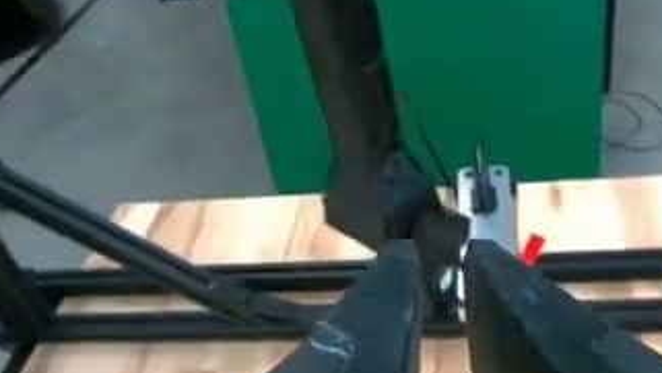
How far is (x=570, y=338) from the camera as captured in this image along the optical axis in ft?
0.231

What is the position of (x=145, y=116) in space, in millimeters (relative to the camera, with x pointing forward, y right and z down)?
(2654, -710, -274)

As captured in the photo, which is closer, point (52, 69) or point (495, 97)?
point (495, 97)

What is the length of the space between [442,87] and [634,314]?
42.43 inches

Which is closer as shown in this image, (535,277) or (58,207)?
(535,277)

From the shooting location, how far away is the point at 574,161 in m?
1.616

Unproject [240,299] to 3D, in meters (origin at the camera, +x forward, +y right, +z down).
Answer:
(0.583, -0.075, 0.096)

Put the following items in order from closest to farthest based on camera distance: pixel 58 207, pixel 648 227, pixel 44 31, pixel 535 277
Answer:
pixel 535 277, pixel 44 31, pixel 58 207, pixel 648 227

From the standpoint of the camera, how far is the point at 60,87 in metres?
2.988

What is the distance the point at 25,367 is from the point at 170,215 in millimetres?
208

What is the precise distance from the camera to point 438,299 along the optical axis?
21.62 inches

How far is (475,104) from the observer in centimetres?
156.0

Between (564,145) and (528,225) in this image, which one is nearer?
(528,225)

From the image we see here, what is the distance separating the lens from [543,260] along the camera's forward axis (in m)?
0.577

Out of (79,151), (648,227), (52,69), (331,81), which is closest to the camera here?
(331,81)

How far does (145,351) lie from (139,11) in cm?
315.7

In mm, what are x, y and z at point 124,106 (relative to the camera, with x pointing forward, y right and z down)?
(2746, -815, -324)

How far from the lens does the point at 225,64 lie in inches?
112.57

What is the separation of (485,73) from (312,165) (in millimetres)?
522

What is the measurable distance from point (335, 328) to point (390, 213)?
396 mm

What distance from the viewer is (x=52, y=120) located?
2771 millimetres

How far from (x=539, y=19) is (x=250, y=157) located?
46.26 inches

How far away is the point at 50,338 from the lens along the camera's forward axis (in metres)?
0.658
